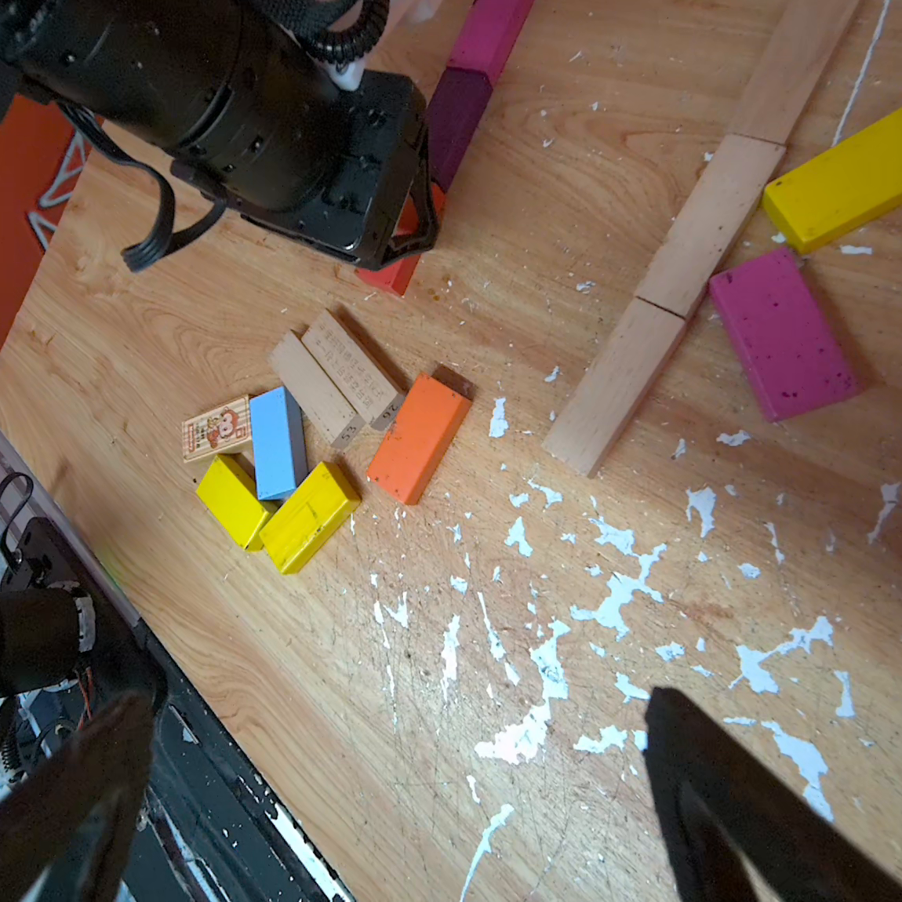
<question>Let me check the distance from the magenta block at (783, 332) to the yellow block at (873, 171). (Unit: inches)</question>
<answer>Around 2.6 inches</answer>
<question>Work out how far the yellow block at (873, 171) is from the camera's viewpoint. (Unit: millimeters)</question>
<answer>Around 204 millimeters</answer>
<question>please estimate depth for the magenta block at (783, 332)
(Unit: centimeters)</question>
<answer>Around 20.8 centimeters</answer>
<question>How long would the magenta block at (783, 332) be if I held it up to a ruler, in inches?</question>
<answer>Around 2.4 inches</answer>
